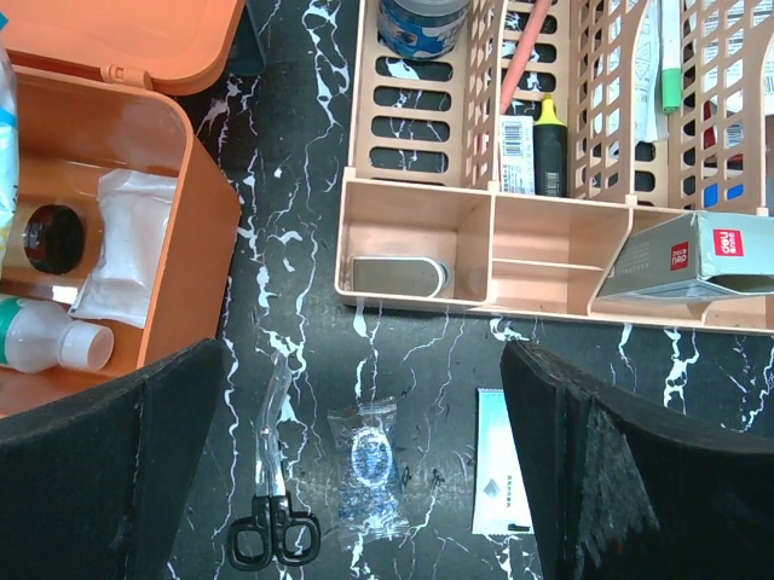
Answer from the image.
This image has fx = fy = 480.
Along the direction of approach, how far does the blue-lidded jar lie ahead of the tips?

257 mm

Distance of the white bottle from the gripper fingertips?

239 mm

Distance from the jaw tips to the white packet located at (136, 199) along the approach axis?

164 mm

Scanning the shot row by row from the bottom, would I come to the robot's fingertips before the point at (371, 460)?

no

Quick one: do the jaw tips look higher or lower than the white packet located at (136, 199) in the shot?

lower

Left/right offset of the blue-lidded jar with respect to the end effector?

right 33 mm

